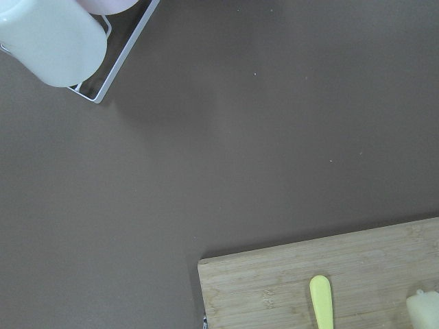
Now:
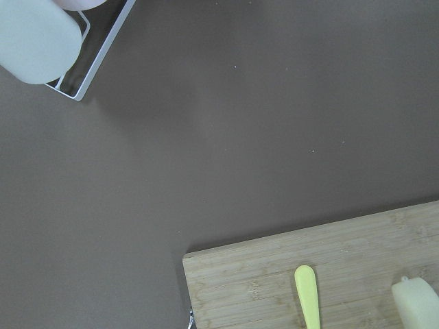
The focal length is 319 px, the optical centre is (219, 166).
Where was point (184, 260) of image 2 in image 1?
[199, 266]
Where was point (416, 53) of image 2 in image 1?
[436, 66]
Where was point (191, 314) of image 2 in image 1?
[205, 321]
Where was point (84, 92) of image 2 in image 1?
[103, 95]
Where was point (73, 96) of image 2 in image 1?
[93, 99]
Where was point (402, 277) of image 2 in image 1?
[418, 291]
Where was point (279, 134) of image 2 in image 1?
[297, 143]
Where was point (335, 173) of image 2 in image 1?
[352, 184]
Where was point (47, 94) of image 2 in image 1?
[67, 96]
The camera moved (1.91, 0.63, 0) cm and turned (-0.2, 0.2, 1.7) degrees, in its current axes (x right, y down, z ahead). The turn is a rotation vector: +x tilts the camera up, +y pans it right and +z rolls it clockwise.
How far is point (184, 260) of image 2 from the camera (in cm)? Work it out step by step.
In image 1: (199, 266)
Lens distortion: small
Without the rotation = (199, 266) rotated by (0.2, -0.2, -1.7) degrees = (201, 265)
Parallax in x = 201 − 184 = 17 px
Pixels from centre = 201 − 219 = -18 px
Depth = (focal length × move right − pixels from centre × move ahead) ÷ parallax = (319 × 1.91 − (-18) × 0) ÷ 17 = (609.29 − 0) ÷ 17 = 609.29 ÷ 17 = 35.8 cm
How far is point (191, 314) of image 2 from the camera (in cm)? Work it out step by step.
In image 1: (205, 321)
Lens distortion: small
Without the rotation = (205, 321) rotated by (0.2, -0.2, -1.7) degrees = (208, 320)
Parallax in x = 208 − 191 = 17 px
Pixels from centre = 208 − 219 = -11 px
Depth = (focal length × move right − pixels from centre × move ahead) ÷ parallax = (319 × 1.91 − (-11) × 0) ÷ 17 = (609.29 − 0) ÷ 17 = 609.29 ÷ 17 = 35.8 cm
